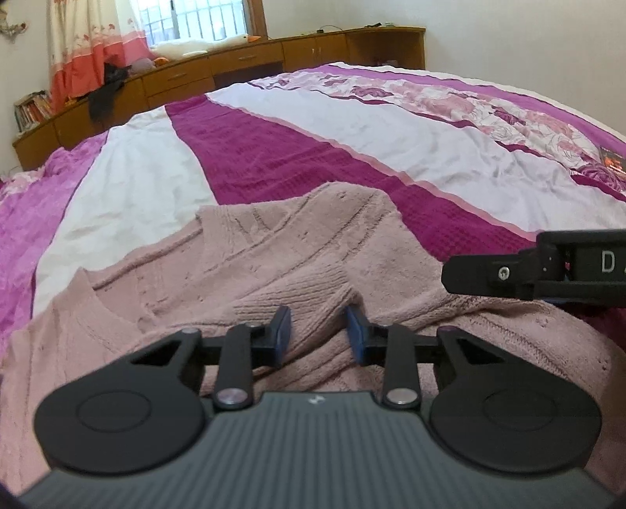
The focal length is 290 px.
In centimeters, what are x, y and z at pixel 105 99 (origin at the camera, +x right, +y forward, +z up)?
(-149.7, 146.3, 99.9)

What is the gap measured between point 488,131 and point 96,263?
1.914 feet

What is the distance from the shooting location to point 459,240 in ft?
0.715

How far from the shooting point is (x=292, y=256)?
23.2cm

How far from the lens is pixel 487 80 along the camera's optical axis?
1.443 m

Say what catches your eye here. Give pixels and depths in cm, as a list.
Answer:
- dusty-pink knitted sweater (274,258): 23.2 cm
- striped bedspread (274,156): 40.4 cm
- long wooden cabinet (250,58): 192.8 cm

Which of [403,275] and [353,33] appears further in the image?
[353,33]

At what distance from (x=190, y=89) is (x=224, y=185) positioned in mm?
1980

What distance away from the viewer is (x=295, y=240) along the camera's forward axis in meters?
0.244

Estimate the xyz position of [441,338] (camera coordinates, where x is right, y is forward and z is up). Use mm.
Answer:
(40, 84, -31)

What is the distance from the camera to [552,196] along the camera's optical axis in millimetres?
244

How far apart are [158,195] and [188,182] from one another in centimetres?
5.0

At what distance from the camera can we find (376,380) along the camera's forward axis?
135mm

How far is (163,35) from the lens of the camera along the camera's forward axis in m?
1.879

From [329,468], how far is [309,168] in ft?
1.103

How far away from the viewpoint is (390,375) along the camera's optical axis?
68 millimetres

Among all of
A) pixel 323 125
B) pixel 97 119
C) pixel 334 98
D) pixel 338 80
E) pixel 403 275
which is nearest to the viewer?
pixel 403 275

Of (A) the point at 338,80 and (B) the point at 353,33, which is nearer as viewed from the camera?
(A) the point at 338,80
